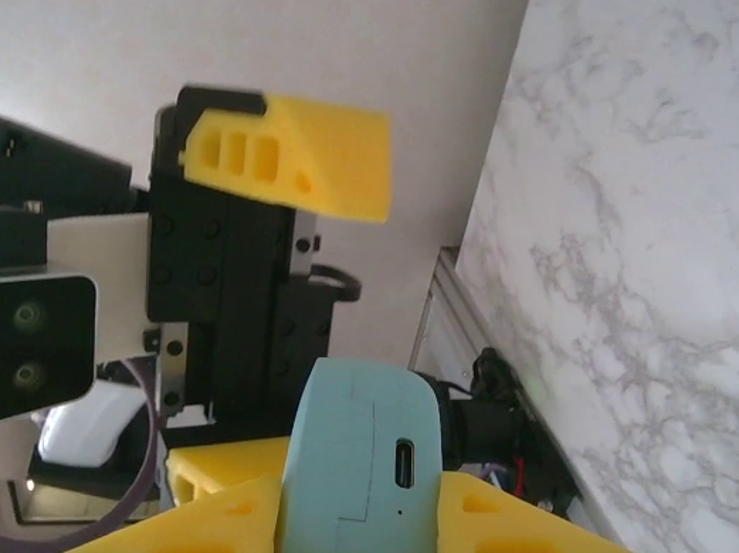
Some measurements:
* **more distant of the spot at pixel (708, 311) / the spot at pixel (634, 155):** The spot at pixel (634, 155)
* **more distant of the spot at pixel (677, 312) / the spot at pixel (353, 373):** The spot at pixel (677, 312)
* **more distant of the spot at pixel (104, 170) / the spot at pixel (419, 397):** The spot at pixel (104, 170)
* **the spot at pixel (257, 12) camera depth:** 60.7 centimetres
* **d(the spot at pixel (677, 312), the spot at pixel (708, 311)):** 2.4 centimetres
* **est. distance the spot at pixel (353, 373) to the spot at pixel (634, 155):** 39.3 centimetres
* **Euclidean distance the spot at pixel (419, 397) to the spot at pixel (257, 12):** 61.0 centimetres
